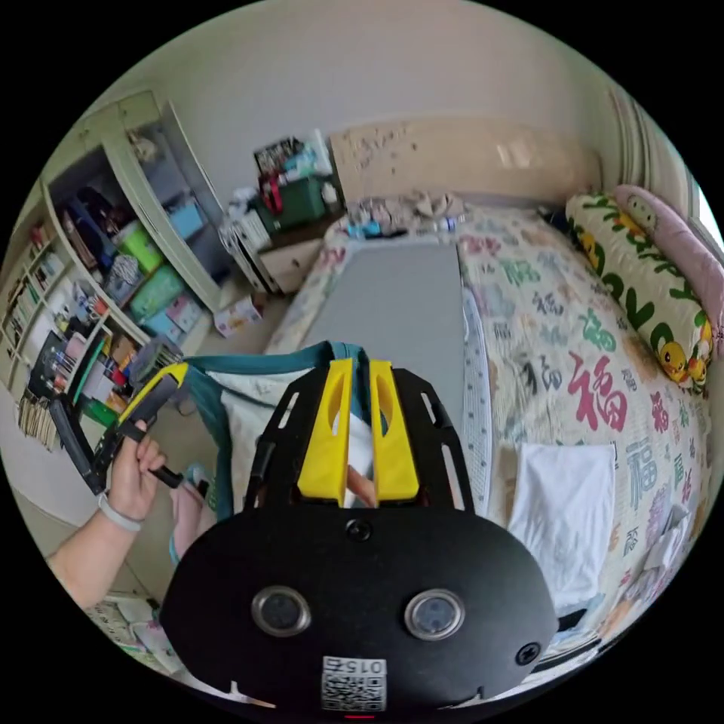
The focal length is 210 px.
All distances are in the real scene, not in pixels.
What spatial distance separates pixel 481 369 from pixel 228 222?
1.873m

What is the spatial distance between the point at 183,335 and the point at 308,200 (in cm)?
171.1

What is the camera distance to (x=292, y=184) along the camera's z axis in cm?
109.5

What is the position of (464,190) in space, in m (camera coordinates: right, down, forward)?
(0.700, -1.246, 1.079)

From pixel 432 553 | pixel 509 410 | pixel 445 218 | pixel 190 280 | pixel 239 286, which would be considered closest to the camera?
pixel 432 553

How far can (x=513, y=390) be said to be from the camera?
1.445ft

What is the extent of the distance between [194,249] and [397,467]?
2620 mm

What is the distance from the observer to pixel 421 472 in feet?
0.207

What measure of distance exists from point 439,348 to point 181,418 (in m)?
1.909

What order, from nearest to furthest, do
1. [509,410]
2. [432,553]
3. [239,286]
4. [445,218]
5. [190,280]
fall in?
[432,553], [509,410], [445,218], [190,280], [239,286]

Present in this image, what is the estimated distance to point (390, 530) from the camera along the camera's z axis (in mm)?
44

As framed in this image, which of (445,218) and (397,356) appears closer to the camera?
(397,356)

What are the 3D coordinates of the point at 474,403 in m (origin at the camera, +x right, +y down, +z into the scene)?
(0.253, 0.081, 0.446)

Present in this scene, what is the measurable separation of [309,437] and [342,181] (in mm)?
1868

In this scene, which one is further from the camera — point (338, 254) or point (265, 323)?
point (265, 323)

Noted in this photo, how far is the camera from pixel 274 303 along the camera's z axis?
178.6 cm

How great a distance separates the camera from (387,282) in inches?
30.51

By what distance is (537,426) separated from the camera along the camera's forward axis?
14.70 inches

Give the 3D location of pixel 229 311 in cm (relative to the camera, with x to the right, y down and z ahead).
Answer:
(-117.9, -48.9, 159.8)

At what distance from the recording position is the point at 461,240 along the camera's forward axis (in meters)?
0.860

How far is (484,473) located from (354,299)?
2.230 ft

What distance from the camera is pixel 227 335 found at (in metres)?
1.693

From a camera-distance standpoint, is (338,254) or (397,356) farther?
(338,254)
